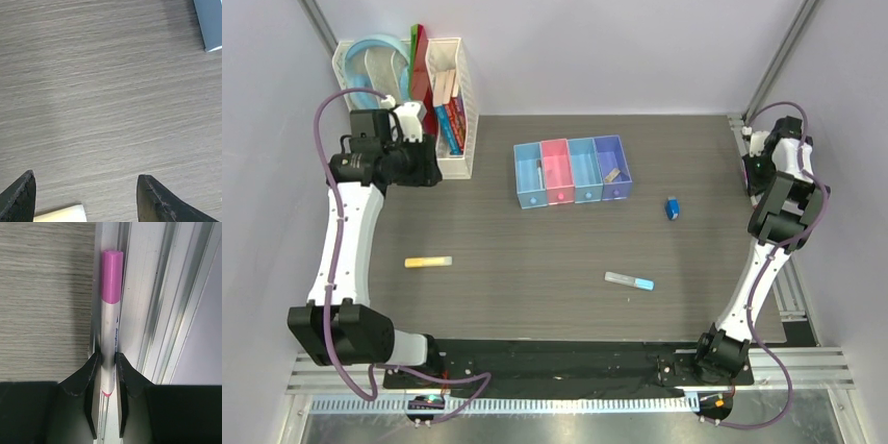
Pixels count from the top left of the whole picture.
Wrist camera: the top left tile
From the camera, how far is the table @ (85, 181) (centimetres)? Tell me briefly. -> The table @ (85, 181) is at a depth of 39.3 centimetres.
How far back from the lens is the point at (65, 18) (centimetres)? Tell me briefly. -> In this image, the depth of the point at (65, 18) is roughly 39.0 centimetres.
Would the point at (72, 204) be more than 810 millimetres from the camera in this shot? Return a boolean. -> false
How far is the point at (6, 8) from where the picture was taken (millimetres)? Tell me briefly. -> The range from the camera to the point at (6, 8) is 381 millimetres.
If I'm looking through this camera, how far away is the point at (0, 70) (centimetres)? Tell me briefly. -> Along the camera's viewing axis, the point at (0, 70) is 38.0 centimetres out.
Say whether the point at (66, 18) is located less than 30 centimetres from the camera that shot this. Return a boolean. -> false
